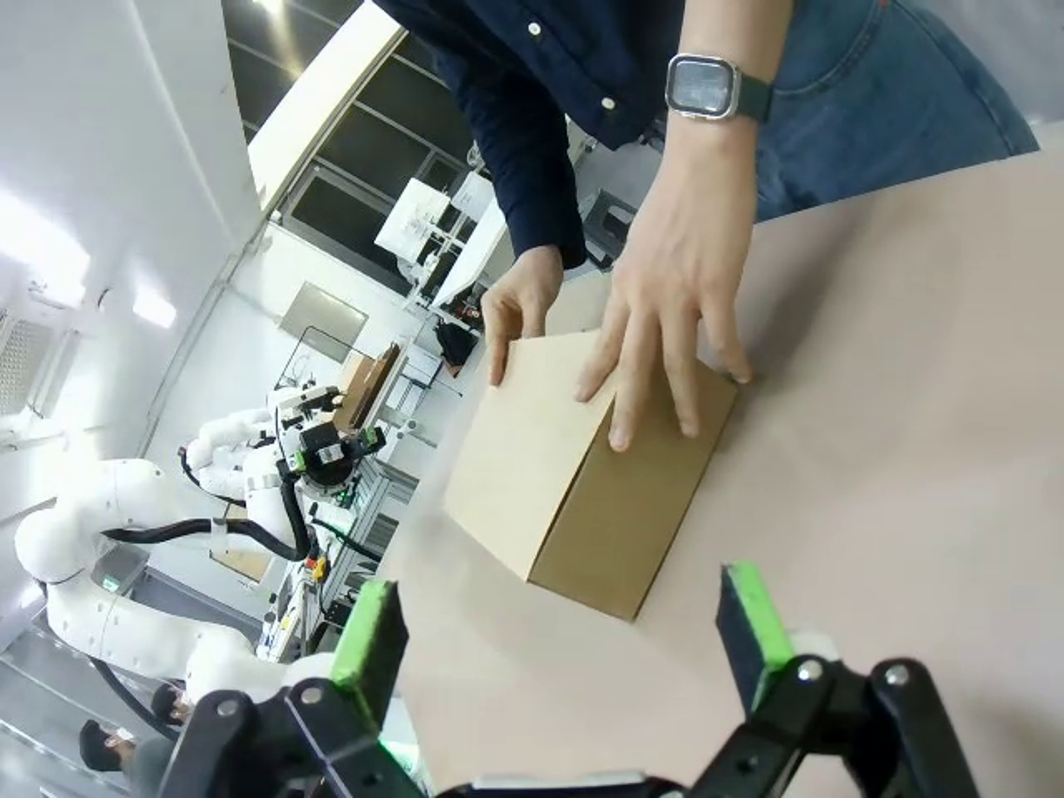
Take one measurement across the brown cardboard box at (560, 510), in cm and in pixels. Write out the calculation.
Actual size ≈ 13.5 cm
Endpoints: (530, 580), (615, 385)
Size in the image = √((615 − 530)² + (580 − 385)²) = 213 px
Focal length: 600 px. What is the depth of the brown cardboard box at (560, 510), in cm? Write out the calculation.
Depth = focal length × actual size / size in the image = 600 × 13.5 / 213 = 38.0 cm
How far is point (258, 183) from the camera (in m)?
4.982
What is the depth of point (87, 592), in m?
0.717
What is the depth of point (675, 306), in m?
0.339
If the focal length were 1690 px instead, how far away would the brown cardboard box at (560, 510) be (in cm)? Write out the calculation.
Depth = focal length × actual size / size in the image = 1690 × 13.5 / 213 = 107.1 cm
